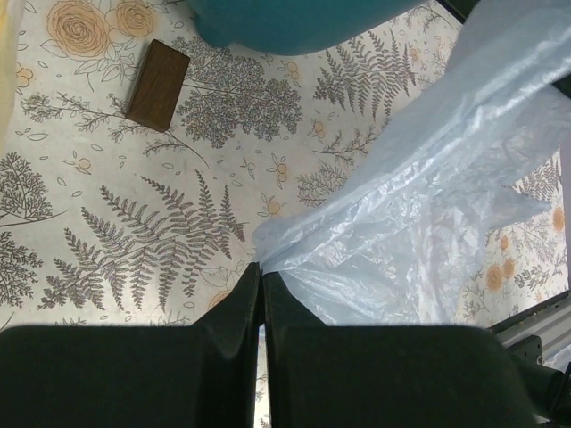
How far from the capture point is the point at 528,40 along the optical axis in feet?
0.513

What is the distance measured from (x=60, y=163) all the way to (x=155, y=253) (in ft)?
0.294

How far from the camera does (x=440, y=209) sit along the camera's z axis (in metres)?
0.205

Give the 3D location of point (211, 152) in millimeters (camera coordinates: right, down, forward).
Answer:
(-60, -50, 310)

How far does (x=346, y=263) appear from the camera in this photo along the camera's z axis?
0.539 feet

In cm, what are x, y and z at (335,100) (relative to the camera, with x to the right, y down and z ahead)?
(5.0, -11.3, 38.6)

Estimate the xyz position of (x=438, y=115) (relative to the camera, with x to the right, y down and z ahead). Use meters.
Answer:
(0.058, -0.038, 0.149)

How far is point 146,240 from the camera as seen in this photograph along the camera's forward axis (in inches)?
10.99

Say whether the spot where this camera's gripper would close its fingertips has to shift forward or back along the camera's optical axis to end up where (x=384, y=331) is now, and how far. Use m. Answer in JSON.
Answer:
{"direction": "back", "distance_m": 0.113}

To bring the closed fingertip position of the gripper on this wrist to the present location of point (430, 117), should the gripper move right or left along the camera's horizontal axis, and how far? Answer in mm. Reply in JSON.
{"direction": "right", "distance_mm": 65}

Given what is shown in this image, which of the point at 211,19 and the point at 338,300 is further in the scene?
the point at 211,19

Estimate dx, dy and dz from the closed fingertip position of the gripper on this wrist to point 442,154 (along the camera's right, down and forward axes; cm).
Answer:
(7.1, -4.4, 0.6)

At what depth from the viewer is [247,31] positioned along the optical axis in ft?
0.918

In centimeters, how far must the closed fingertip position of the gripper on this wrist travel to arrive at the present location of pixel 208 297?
17.2

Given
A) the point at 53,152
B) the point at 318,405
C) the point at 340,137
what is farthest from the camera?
the point at 340,137

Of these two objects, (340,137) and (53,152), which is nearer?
(53,152)

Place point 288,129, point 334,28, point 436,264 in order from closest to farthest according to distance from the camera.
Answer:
point 436,264
point 334,28
point 288,129

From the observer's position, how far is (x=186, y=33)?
300 mm

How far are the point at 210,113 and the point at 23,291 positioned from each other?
0.604 feet

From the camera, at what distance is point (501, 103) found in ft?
0.506

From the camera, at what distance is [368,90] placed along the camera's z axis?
41.3 centimetres

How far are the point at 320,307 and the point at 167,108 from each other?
195 mm

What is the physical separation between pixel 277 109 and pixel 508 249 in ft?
1.383

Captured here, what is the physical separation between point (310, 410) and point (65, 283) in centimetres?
26.5

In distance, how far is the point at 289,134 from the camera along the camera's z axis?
1.161 feet

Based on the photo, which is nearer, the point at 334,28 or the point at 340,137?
the point at 334,28

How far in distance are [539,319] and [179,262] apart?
587 mm
